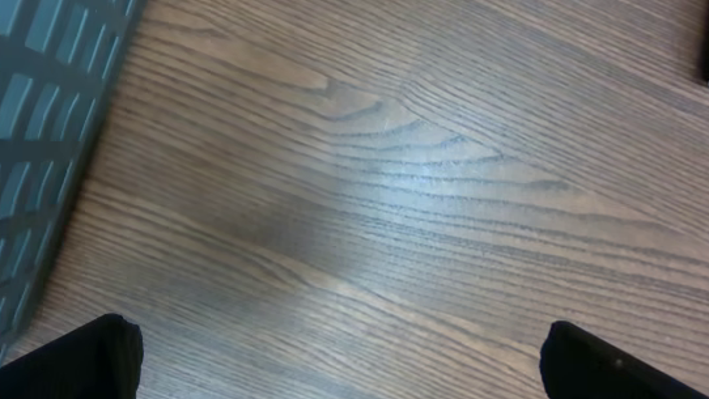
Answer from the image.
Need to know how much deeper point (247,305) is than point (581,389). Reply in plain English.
About 20.6 centimeters further away.
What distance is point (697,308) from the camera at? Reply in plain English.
Roughly 32.9 centimeters from the viewpoint.
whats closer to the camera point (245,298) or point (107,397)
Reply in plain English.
Point (107,397) is nearer the lens.
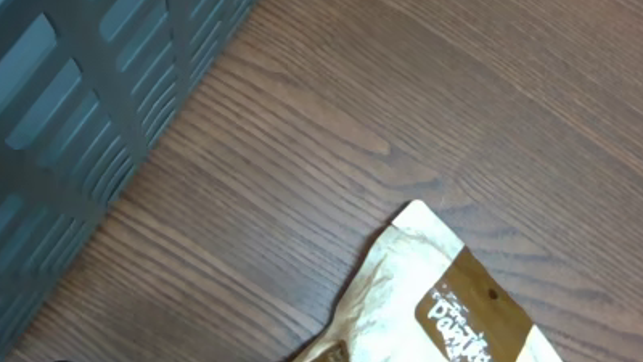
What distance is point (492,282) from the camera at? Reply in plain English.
Roughly 32.7 centimeters from the viewpoint.
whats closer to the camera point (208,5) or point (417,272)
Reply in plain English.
Point (208,5) is nearer the lens.
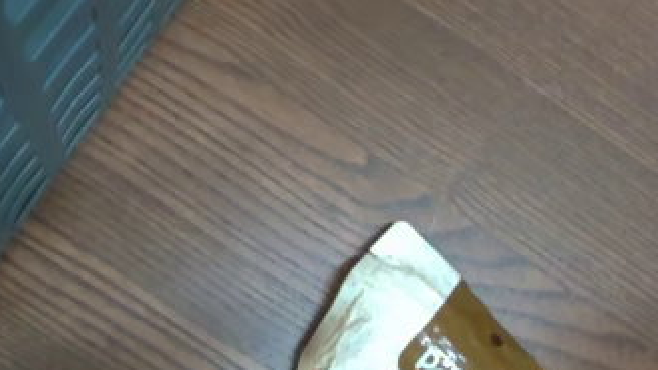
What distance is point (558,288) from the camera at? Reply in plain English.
Roughly 35.7 centimeters from the viewpoint.
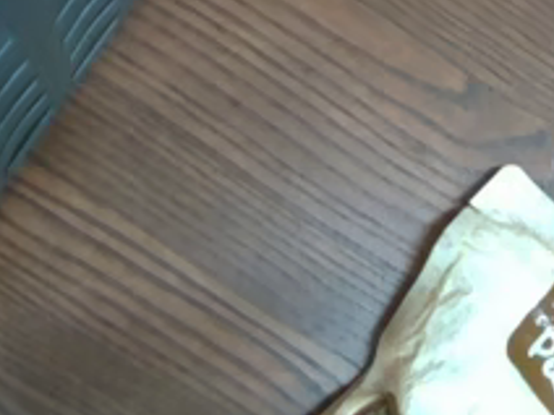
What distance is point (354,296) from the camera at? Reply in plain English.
Roughly 32.5 centimeters from the viewpoint.
